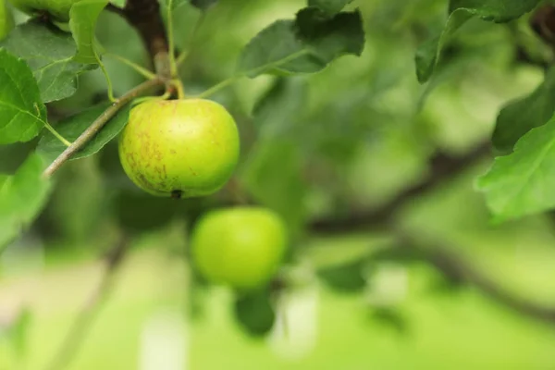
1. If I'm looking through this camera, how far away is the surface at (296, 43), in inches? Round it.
24
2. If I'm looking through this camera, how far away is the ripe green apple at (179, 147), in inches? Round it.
22
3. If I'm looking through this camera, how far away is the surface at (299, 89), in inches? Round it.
31
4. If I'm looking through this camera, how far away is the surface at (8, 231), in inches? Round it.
19
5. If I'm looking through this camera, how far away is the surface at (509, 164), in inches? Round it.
20
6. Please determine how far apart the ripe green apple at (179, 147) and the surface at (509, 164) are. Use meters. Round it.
0.17
